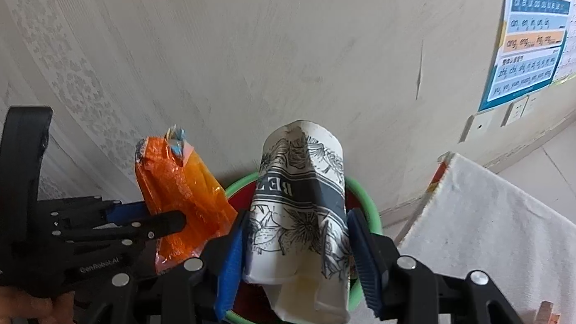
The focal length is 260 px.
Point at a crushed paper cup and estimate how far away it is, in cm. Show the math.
Pixel: (302, 214)
Endpoints: (248, 219), (346, 225)
Span in pixels = √((346 - 248)² + (225 - 219)²) = 98 px
Real span ≈ 4.2 cm
Distance = focal length × real span / span in pixels = 260 × 4.2 / 98 = 11.1 cm
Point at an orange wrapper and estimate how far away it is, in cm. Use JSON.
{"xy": [177, 197], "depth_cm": 17.8}
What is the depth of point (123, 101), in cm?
27.5
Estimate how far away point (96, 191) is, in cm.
37.1
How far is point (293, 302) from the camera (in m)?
0.09
